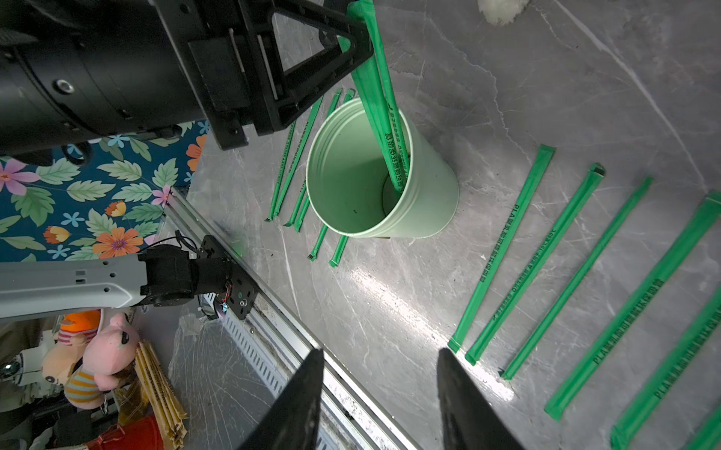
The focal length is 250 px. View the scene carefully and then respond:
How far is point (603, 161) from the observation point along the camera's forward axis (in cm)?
24.7

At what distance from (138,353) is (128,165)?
0.436 meters

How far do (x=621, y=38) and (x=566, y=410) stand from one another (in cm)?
34.4

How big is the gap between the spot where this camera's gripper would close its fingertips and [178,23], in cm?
14.4

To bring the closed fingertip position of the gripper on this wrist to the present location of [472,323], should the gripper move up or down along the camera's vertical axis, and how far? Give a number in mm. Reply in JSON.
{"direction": "down", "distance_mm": 62}

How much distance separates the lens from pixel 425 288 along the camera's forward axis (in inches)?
12.70

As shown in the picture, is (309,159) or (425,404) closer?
(309,159)

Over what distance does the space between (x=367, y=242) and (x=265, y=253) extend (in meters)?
0.222

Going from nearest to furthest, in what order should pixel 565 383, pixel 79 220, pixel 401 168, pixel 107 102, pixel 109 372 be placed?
1. pixel 107 102
2. pixel 401 168
3. pixel 565 383
4. pixel 79 220
5. pixel 109 372

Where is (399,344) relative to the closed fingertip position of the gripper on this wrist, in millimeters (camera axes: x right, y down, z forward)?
(36, 103, 238)

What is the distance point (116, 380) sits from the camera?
0.633 m

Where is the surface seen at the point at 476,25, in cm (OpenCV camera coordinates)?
(13.1, -22.6, 31.8)

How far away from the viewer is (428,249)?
0.324 m

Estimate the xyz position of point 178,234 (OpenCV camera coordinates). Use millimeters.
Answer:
(-469, 35, 614)

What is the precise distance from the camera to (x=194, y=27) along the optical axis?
0.333ft

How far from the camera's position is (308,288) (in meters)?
0.416

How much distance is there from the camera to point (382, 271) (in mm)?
354

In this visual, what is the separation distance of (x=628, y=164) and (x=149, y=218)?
36.88 inches

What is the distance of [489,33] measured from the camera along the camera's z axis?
1.014ft

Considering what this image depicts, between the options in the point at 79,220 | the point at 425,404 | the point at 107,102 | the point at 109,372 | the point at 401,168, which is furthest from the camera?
the point at 109,372

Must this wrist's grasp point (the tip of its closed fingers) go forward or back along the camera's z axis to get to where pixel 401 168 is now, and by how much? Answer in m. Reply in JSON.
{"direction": "forward", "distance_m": 0.113}

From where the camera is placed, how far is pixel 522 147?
28.2 cm

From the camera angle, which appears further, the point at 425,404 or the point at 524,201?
the point at 425,404

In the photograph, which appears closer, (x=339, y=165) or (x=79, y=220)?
(x=339, y=165)

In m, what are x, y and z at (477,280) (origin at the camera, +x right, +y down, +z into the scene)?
(0.122, 0.066, 0.293)

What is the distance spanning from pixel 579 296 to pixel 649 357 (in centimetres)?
6.4

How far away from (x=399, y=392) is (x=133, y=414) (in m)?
0.742
